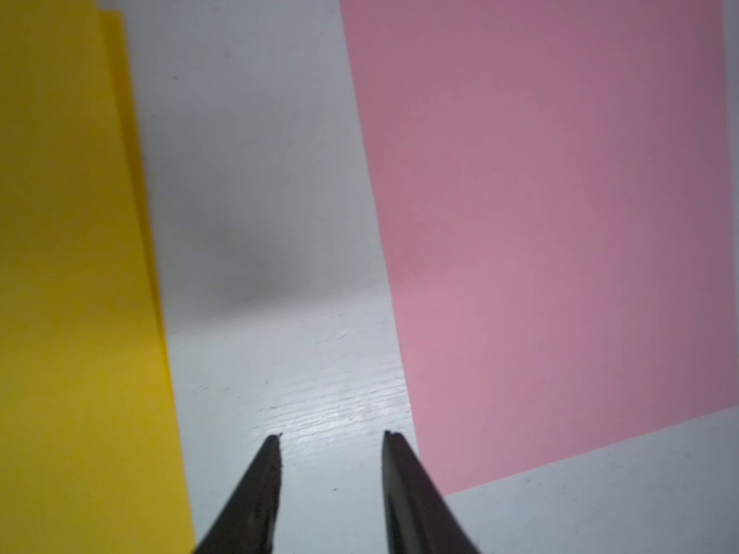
<question>i need the depth for the spot at pixel column 603, row 519
Use cm.</question>
<answer>21.4</answer>
<question>Which is farther away in this picture, the spot at pixel column 29, row 330 or the spot at pixel column 221, row 518?</question>
<answer>spot at pixel column 29, row 330</answer>
<question>Which is the far one, the spot at pixel column 645, row 419 or the spot at pixel column 147, row 492?</question>
<answer>spot at pixel column 645, row 419</answer>
<question>I want to know how far the spot at pixel column 184, row 330 is from the camera. Use cm.</question>
<answer>15.0</answer>
